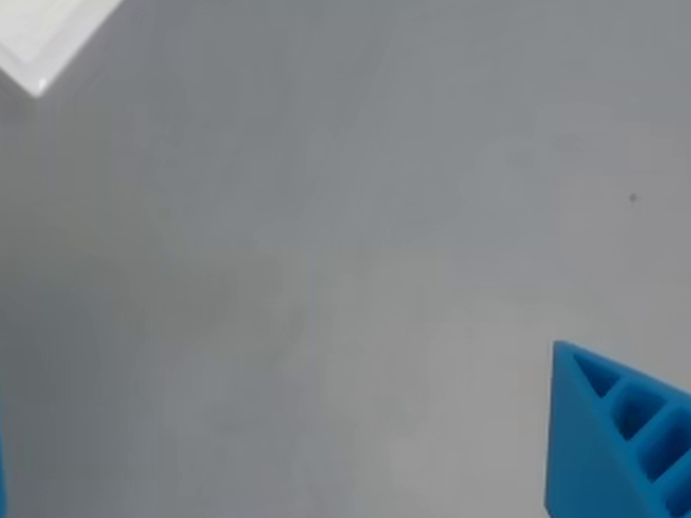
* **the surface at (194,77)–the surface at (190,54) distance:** 0.6 cm.
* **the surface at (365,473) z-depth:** 39.0 cm.
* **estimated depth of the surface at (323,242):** 36.5 cm.
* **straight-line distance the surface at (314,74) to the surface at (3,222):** 8.8 cm.
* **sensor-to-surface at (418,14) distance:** 34.5 cm.
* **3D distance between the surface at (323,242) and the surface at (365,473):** 7.0 cm.
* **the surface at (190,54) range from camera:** 34.5 cm.
